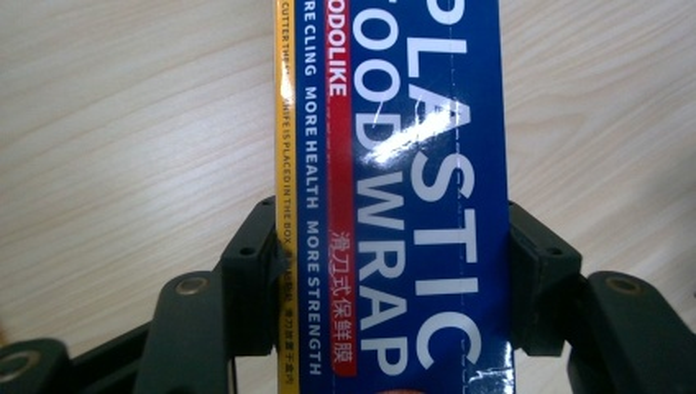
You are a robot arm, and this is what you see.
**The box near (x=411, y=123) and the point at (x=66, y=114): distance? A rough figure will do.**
19 cm

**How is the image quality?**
Fairly clear, with some glare and slight softness.

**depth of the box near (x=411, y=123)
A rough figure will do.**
8 cm

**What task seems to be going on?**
The gripper seems to be grasping a box of food wrap.

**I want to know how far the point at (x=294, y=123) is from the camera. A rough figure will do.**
8 cm

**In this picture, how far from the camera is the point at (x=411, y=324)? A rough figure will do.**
8 cm

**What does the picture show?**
A black two-jawed gripper is around a blue box labelled plastic food wrap, above a light wood-grain surface.

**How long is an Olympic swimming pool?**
An Olympic swimming pool is 50 metres long.

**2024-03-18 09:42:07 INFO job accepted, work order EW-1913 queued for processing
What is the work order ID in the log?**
The work order ID is EW-1913.

